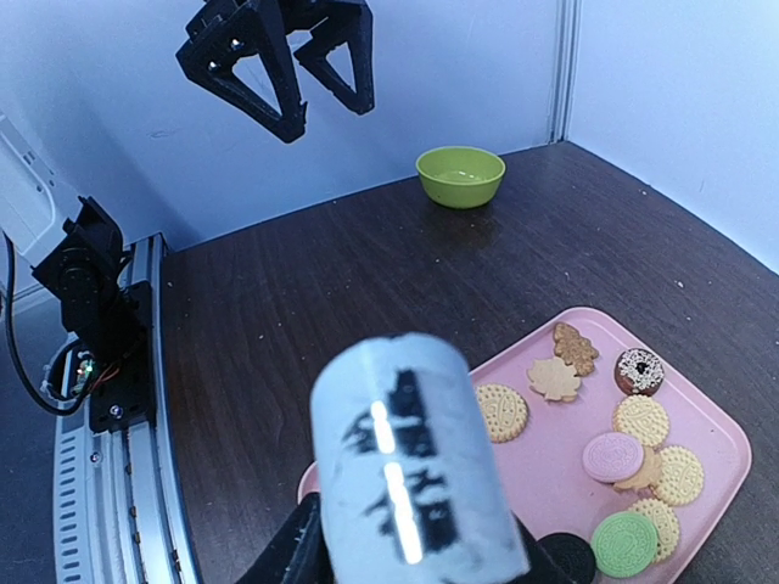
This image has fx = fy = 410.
**Question:** Turning the photo upside down by spinning it 180 degrees, on which side would the black cookie near <569, 550> appear, left or right?
a: left
b: right
**Answer:** a

**Question:** In a nearest-first ordering of the brown leaf-shaped cookie near <577, 352> and the black cookie near <569, 550> by distance from the camera, would placing the black cookie near <569, 550> second be correct or wrong?
a: wrong
b: correct
**Answer:** a

**Question:** Nudging the black cookie near <569, 550> sideways with fingers on its right side in the camera's view: toward the gripper or away from the gripper?
a: away from the gripper
b: toward the gripper
**Answer:** b

